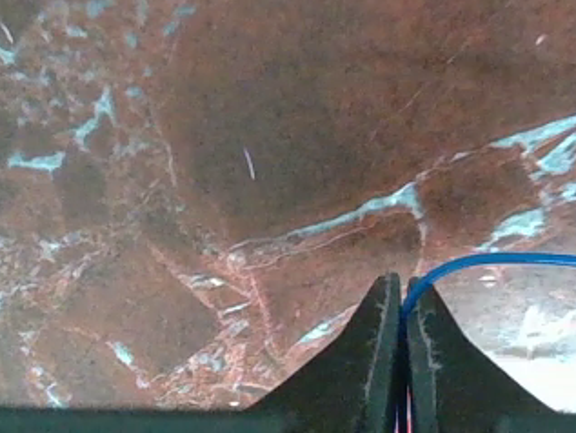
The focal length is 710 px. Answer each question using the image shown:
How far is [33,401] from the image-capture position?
207 mm

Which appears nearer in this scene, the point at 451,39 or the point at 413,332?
the point at 413,332

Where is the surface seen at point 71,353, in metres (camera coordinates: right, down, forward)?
(-0.056, 0.036, 0.201)

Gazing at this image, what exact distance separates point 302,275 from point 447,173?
0.147ft

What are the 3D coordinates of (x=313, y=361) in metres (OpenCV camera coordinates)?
(0.004, 0.020, 0.099)

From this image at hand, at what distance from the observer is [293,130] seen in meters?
0.17

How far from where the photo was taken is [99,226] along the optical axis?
19.0cm

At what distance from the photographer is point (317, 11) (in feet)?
0.54

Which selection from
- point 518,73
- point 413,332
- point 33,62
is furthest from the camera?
point 33,62

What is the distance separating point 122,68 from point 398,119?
0.07m

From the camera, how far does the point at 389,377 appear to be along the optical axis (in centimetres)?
9.0

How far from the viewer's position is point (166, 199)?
184 mm

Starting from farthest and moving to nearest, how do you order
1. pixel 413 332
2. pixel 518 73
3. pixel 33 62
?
pixel 33 62
pixel 518 73
pixel 413 332

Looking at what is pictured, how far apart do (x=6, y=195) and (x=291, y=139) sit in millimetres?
75

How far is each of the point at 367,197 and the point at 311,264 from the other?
0.074ft

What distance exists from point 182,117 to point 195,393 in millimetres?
73

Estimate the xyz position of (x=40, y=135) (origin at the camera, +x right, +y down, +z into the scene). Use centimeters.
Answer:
(-6.0, -2.0, 18.7)

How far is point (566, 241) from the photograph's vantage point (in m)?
0.16

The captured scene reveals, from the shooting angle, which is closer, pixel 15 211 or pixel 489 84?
pixel 489 84

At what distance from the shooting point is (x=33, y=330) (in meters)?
0.20

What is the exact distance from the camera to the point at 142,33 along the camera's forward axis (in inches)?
6.87

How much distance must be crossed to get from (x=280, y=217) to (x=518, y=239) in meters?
0.06

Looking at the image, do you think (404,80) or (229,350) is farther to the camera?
(229,350)
